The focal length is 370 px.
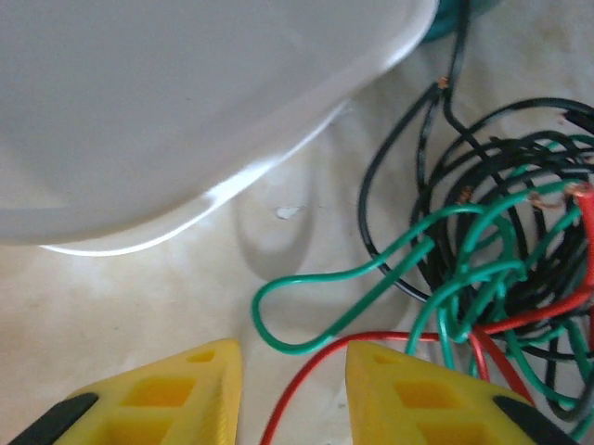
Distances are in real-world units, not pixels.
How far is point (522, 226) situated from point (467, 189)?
0.070 metres

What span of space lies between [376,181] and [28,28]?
0.495ft

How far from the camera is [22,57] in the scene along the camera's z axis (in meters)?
0.135

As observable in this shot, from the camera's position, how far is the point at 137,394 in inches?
2.68

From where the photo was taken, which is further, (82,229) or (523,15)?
(523,15)

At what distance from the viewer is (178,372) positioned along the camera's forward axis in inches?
2.87

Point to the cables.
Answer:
(501,260)

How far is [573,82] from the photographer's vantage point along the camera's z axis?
21.4cm

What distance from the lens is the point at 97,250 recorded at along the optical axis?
4.86 inches

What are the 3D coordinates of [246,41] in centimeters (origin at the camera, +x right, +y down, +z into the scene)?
(-2.0, -8.2, 16.2)

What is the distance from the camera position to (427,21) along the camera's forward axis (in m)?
0.103

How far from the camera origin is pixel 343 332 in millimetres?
135

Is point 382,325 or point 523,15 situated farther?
point 523,15

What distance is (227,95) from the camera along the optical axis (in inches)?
5.98

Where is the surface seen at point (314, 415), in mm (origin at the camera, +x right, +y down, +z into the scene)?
(8, 65, 124)

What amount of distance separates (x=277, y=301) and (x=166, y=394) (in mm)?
64

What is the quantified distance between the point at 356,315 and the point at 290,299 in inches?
0.99
